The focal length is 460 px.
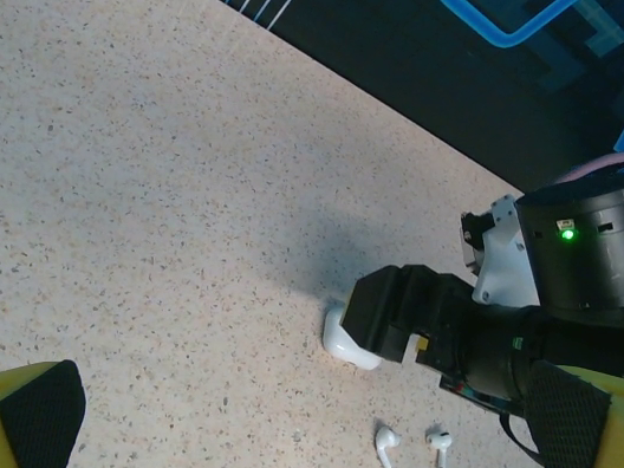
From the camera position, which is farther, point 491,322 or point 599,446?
point 491,322

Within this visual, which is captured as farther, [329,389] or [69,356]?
[329,389]

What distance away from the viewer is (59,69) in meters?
0.347

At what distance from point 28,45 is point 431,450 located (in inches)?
18.82

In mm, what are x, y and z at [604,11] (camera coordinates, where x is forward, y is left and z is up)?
(490, -314, 239)

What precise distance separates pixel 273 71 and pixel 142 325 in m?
0.315

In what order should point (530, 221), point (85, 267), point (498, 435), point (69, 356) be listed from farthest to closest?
point (498, 435), point (85, 267), point (69, 356), point (530, 221)

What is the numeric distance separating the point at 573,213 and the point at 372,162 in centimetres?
34.8

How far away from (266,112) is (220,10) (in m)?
0.132

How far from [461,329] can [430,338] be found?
0.065ft

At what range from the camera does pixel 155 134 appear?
37.7 cm

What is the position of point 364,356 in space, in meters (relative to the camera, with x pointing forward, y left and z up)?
(0.394, -0.044, -0.103)

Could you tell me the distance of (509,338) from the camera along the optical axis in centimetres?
26.2

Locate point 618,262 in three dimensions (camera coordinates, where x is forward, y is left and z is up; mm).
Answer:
(201, -132, -12)

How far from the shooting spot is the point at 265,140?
0.451 m

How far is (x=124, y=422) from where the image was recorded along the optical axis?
28.2cm

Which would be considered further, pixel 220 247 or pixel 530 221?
pixel 220 247

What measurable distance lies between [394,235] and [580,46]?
0.310 metres

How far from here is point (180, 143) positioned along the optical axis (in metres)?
0.388

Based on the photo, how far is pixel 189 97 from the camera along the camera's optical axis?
414 millimetres

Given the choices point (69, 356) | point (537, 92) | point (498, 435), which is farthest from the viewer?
point (537, 92)

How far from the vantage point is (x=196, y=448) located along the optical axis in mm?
302

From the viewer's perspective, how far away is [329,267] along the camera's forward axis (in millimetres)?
435
